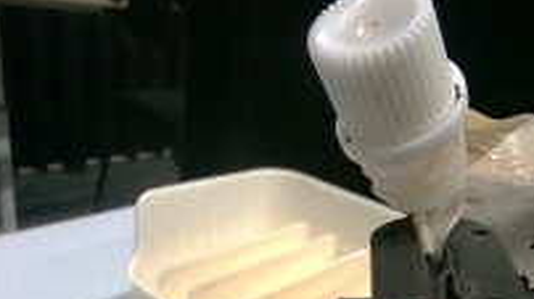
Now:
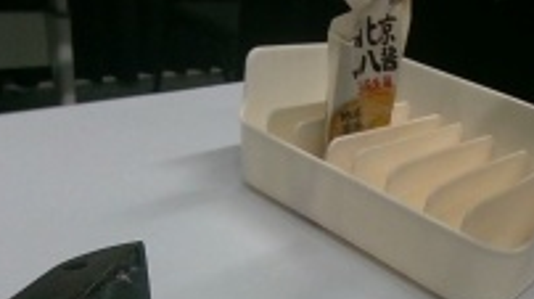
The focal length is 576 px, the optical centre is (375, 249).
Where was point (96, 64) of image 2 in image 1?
[42, 149]
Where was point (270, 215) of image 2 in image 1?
out of view
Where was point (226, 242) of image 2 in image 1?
out of view
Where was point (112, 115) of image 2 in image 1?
out of view
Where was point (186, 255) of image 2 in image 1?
out of view
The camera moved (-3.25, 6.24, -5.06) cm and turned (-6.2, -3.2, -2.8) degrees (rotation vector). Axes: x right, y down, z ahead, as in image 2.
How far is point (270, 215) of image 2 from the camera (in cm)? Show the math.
Match in image 1: out of view, so can't triangulate
Depth by eye ~ 38.7 cm
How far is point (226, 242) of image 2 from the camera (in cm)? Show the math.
Match in image 1: out of view, so can't triangulate
Depth by eye ~ 34.9 cm
